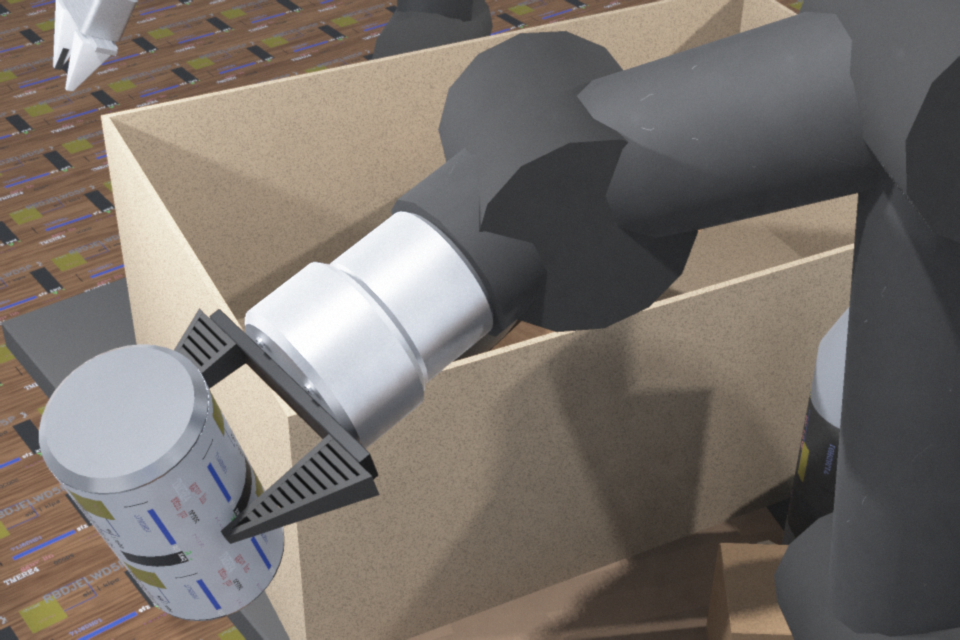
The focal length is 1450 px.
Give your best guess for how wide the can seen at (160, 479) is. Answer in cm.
6 centimeters
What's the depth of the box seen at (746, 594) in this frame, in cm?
91 centimeters
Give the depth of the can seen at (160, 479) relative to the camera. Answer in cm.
53 centimeters
